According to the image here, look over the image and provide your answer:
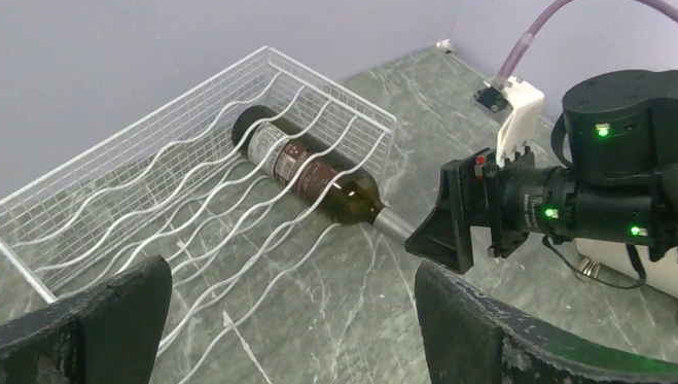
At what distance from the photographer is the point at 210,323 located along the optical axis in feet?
1.554

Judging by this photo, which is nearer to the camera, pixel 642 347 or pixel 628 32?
pixel 642 347

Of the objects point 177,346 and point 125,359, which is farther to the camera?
point 177,346

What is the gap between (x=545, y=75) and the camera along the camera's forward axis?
0.795m

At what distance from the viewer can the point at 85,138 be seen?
1.803 ft

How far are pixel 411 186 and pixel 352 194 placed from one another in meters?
0.134

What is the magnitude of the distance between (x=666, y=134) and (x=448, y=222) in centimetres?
16.9

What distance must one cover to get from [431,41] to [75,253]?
71.5 cm

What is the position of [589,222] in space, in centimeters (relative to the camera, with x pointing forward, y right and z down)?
(33.7, 18.4, 2.3)

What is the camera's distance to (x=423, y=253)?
438mm

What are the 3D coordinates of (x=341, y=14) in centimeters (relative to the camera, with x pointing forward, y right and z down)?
(69.3, 0.2, -26.9)

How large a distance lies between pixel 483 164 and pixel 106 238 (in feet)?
1.366

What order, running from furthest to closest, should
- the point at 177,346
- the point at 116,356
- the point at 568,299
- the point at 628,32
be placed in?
the point at 628,32
the point at 568,299
the point at 177,346
the point at 116,356

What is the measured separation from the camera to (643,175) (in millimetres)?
299

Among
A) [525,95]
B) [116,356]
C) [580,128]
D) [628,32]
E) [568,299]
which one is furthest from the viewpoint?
[628,32]

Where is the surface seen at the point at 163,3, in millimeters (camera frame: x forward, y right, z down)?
(509, -204, -217)

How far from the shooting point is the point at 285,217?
0.576 m

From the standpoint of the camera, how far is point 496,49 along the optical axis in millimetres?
842

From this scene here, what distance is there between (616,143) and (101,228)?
0.535 m

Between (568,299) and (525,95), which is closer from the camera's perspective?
(525,95)

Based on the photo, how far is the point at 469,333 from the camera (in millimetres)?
100

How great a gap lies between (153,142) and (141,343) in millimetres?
405

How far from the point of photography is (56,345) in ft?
0.252
